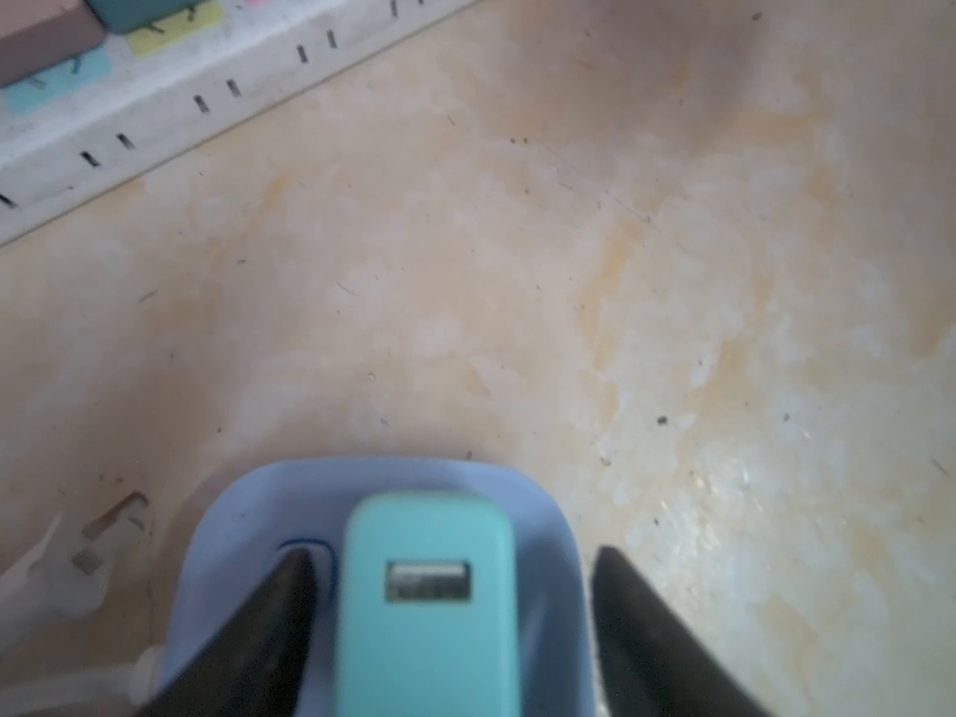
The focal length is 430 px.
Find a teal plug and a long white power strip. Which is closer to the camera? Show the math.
Teal plug: at (425, 660), depth ≈ 5.9 cm
Long white power strip: at (101, 140), depth ≈ 15.0 cm
Depths: 5.9 < 15.0
Closer: teal plug
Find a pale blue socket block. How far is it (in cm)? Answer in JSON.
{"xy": [71, 74], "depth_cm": 14.5}
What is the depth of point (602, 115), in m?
0.184
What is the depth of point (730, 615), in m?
0.128
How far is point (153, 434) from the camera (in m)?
0.140
